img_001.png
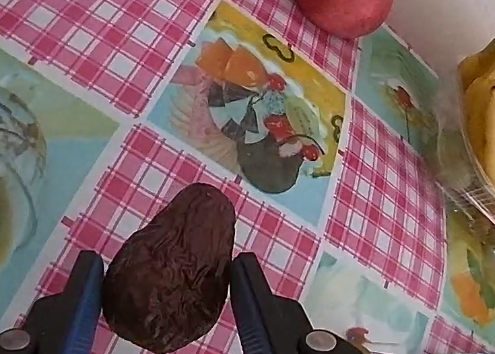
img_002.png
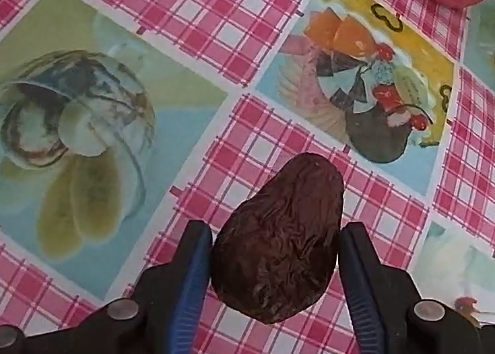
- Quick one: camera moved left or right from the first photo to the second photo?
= left
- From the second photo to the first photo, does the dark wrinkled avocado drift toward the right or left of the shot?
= left
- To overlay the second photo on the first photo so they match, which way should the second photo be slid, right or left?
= left
